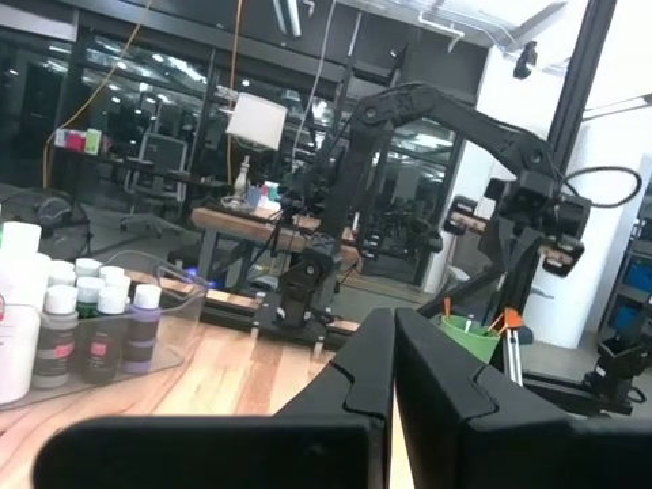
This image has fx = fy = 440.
how far away is the point at (60, 82) from the camera in this shot
I need it in m. Return JSON.

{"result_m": 3.94}

What's the depth to the bottles at (87, 319) (m)? Return JSON.

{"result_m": 0.46}

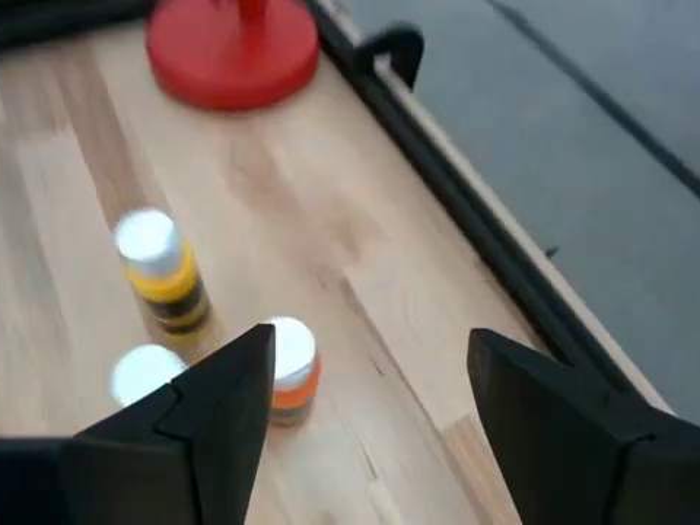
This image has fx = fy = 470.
how far away is the orange-labelled paint bottle at (288, 362) from the camera in this shot
I need it in m. Return JSON.

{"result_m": 0.19}

What's the depth to the yellow-labelled bottle at (159, 269) (m)? Return JSON.

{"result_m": 0.22}

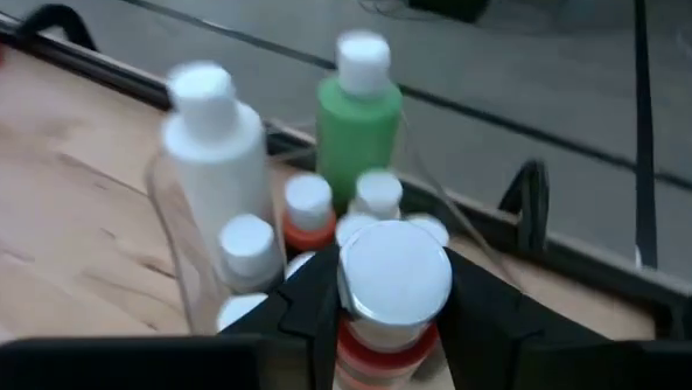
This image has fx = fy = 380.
how far away is the red paint bottle at (390, 291) from the camera in this shot
I need it in m. Return JSON.

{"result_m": 0.08}

What's the depth to the point at (88, 161) (m)? Return JSON.

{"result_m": 0.36}

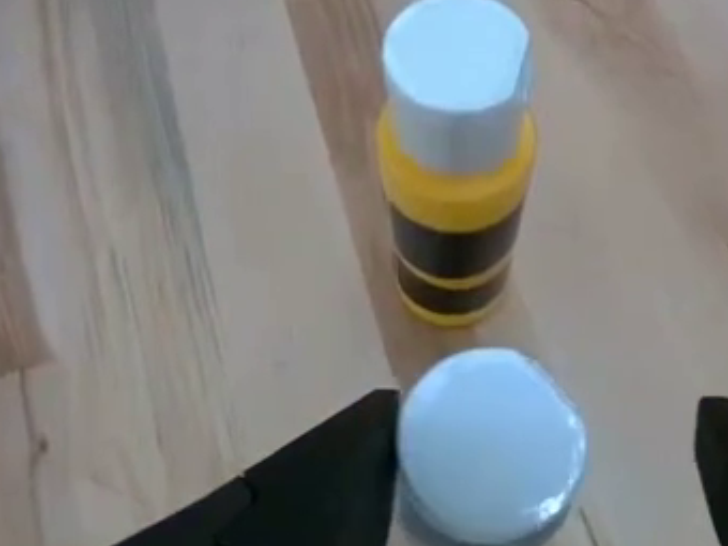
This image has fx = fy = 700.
how far away is the yellow bottle at (452, 180) from the camera in this shot
I need it in m. Return JSON.

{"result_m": 0.14}

What's the depth to the small white-capped bottle at (487, 446) (m)? Return JSON.

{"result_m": 0.09}

